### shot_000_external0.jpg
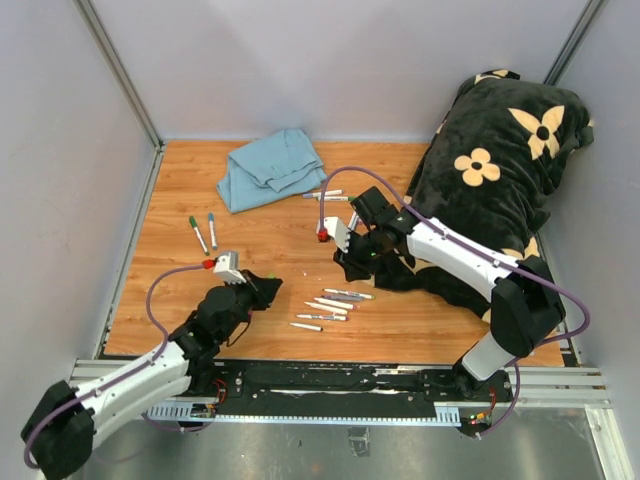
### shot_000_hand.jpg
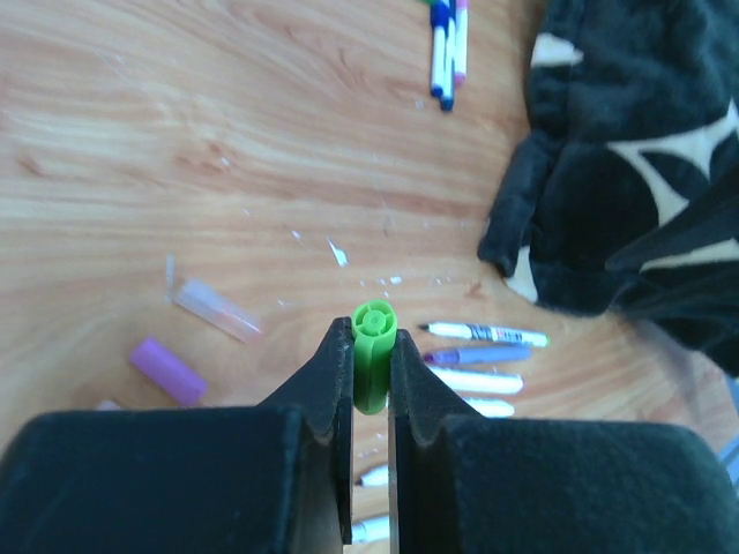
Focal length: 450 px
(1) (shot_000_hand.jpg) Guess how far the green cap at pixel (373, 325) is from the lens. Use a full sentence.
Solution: By my estimate, the green cap at pixel (373, 325) is 11.8 cm from the camera.
